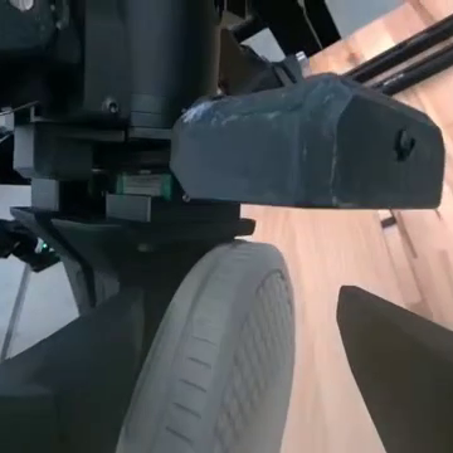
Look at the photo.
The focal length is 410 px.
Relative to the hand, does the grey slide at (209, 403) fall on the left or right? left
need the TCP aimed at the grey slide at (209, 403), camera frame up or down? down
